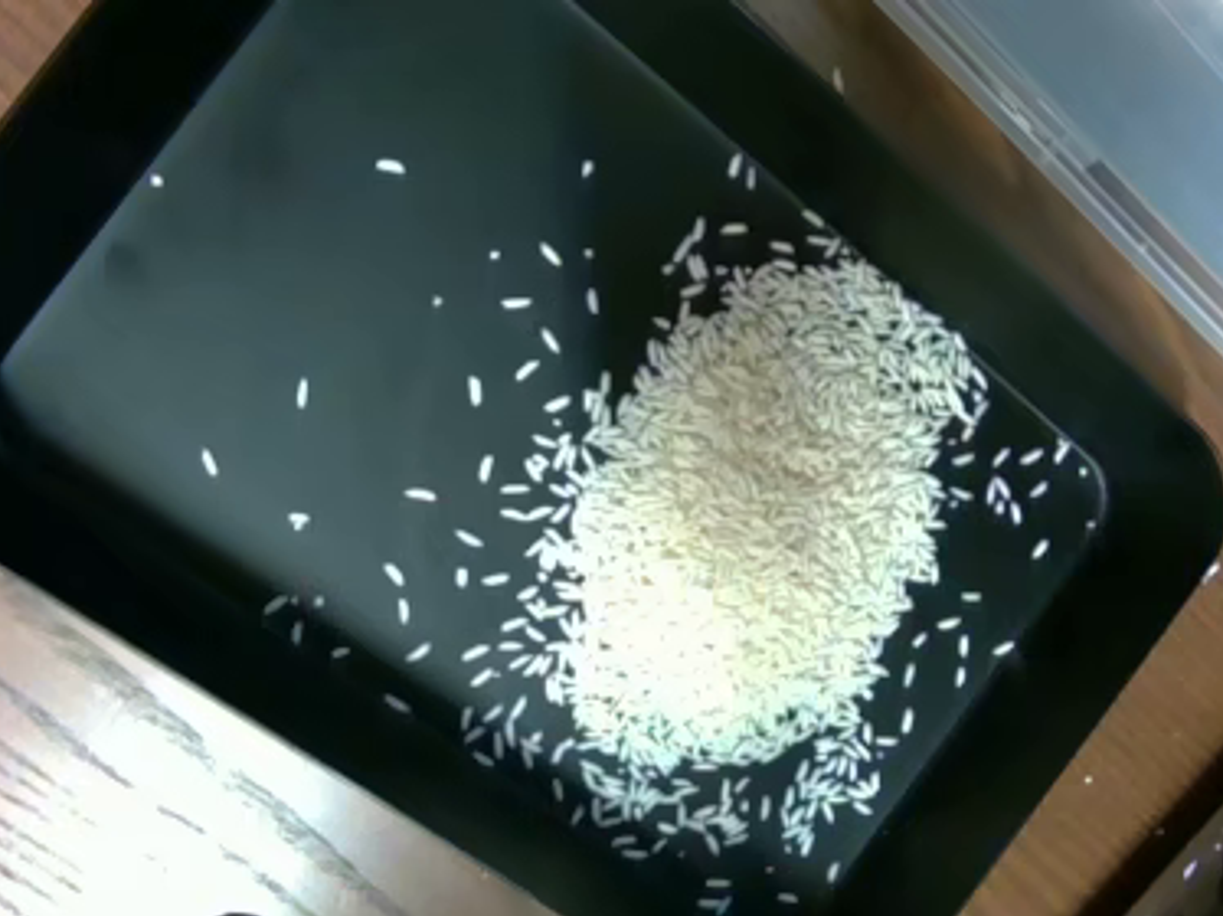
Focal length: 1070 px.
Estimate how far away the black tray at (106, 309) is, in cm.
23.9
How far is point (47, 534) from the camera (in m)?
0.241
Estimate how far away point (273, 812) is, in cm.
27.0
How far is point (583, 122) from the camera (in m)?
0.260
